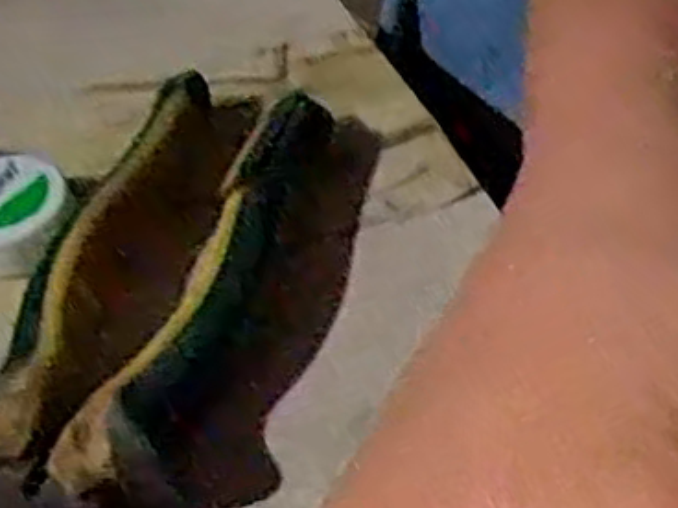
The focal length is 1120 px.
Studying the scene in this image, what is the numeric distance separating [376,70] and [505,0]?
2.04 inches

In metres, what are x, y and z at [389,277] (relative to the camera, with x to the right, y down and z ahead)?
(0.013, 0.006, 0.286)

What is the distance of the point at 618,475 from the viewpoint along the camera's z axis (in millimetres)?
126

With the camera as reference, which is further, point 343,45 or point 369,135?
point 343,45

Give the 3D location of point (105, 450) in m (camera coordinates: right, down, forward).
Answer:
(-0.047, 0.040, 0.228)

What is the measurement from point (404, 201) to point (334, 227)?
0.077 feet

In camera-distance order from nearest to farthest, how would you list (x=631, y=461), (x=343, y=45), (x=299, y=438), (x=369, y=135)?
(x=631, y=461), (x=299, y=438), (x=369, y=135), (x=343, y=45)

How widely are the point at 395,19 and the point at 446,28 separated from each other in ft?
0.06

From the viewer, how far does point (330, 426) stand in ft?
0.84

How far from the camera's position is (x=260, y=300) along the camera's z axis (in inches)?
10.44

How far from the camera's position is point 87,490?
0.739 ft

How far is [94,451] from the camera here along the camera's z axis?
0.23m

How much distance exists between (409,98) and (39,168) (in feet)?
0.35

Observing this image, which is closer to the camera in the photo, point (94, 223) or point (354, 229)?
point (94, 223)

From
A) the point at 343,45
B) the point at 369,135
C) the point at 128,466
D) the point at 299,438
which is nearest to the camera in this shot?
the point at 128,466

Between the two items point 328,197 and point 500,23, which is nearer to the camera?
point 328,197

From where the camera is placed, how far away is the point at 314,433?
254 millimetres

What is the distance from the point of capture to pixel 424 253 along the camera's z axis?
291 millimetres

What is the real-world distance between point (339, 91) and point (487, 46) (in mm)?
67

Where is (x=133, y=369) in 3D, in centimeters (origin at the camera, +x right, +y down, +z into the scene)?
(-4.4, 2.5, 24.1)

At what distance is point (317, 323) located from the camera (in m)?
0.27

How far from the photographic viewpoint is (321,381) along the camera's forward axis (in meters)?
0.26
